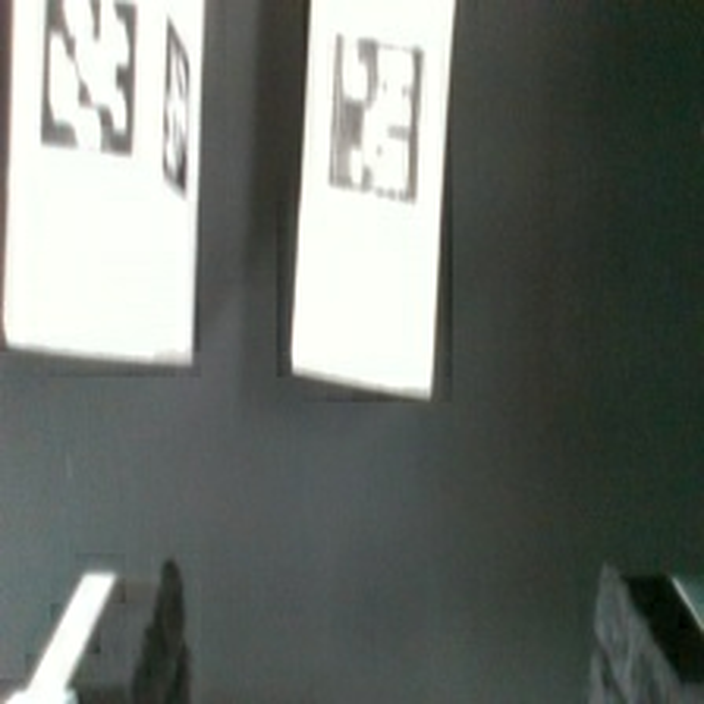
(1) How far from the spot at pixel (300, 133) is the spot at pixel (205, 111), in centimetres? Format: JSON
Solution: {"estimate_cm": 2.4}
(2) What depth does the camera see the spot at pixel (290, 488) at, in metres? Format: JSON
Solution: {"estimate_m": 0.133}
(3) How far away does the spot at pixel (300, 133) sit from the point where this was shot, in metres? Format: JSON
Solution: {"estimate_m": 0.131}
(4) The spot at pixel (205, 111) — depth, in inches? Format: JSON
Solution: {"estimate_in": 5.1}
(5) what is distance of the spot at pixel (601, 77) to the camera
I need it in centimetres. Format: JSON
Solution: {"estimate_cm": 13.7}
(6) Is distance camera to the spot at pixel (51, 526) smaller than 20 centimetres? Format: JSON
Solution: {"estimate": true}
